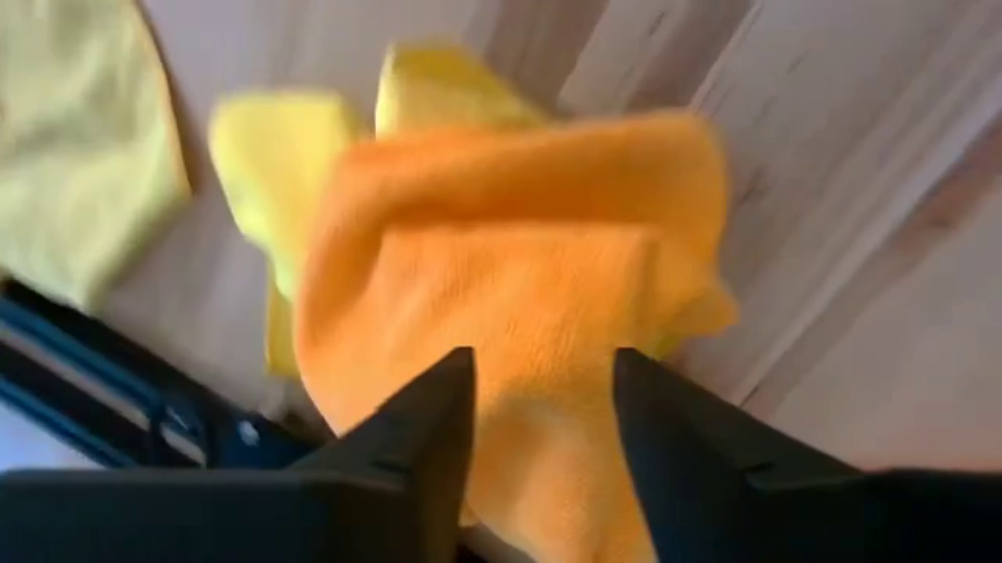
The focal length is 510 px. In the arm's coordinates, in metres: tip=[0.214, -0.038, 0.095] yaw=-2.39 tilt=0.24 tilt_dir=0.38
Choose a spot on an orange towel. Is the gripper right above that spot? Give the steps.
Orange towel: pixel (517, 297)
Spot straight below the gripper: (563, 339)
Gap right in the image ≈ -0.012 m
Gap up in the image ≈ 0.009 m
Image right, in the arm's axes = (cos(yaw), sin(yaw)) = (cos(-2.39), sin(-2.39)) = (-0.731, -0.683)
Image up, in the arm's axes = (-sin(yaw), cos(yaw)) = (0.683, -0.731)
Move = gap right × image right + gap up × image up = -0.012 × (-0.731, -0.683) + 0.009 × (0.683, -0.731) = (0.015, 0.002) m
Goal = tip + move = (0.214, -0.038) + (0.015, 0.002) = (0.229, -0.036) m
Distance to move = √(0.015² + 0.002²) = 0.015 m
Lined up (within 0.02 m)? 0.015 < 0.02, so yes
